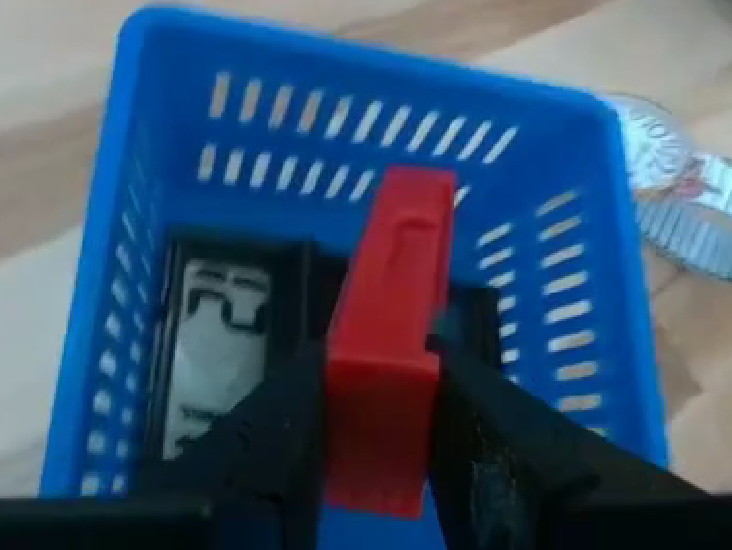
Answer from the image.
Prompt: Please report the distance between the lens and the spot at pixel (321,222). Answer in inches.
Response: 6.9 in

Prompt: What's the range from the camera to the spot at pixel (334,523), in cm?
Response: 15.0 cm

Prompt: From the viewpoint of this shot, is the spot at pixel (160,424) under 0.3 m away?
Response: Yep

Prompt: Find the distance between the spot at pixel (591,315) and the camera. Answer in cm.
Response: 13.8 cm

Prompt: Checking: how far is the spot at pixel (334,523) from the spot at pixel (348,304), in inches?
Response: 2.9 in

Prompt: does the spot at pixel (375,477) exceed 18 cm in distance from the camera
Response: Nope

